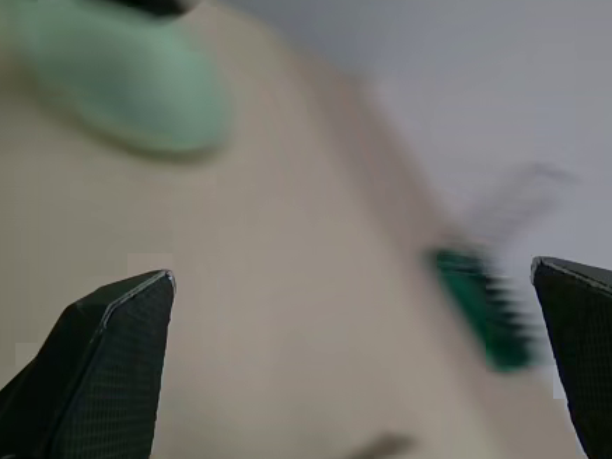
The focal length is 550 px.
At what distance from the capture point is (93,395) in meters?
0.065

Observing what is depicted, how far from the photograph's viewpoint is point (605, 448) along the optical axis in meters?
0.078

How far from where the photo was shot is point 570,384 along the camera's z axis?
8.8cm

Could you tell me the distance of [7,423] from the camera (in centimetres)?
5.9

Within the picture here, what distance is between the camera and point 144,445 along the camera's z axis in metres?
0.084

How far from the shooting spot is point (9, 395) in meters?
0.063

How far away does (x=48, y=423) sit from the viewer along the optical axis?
0.191 feet
